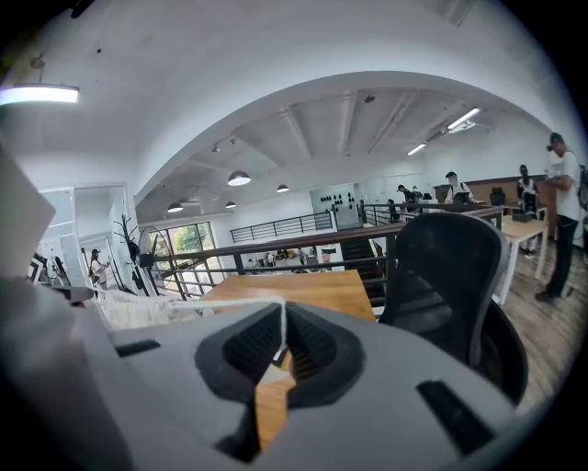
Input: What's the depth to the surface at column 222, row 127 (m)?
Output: 1.038 meters.
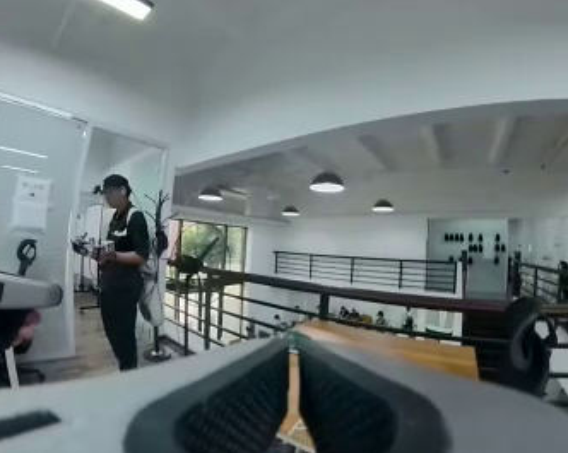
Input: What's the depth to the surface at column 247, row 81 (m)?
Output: 2.469 meters.
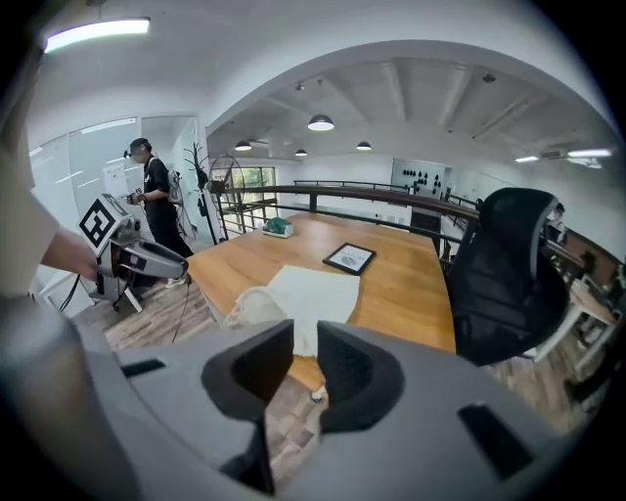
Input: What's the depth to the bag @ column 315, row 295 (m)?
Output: 0.393 meters.
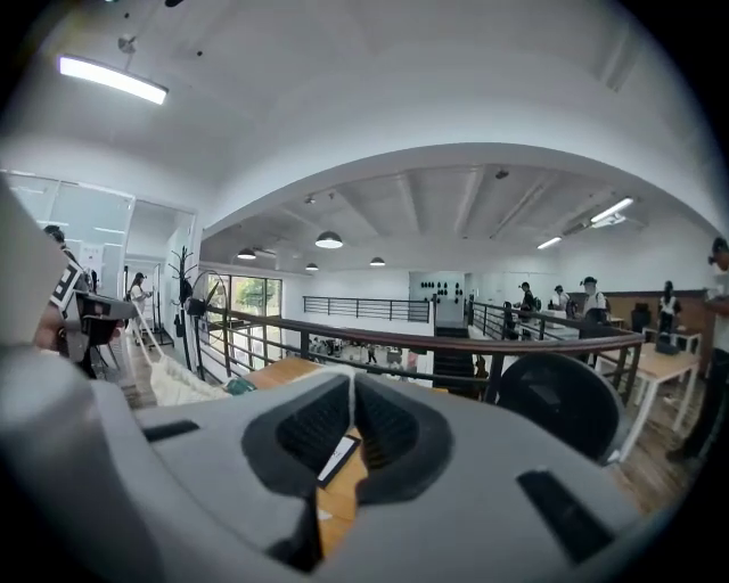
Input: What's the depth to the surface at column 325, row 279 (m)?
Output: 7.881 meters.
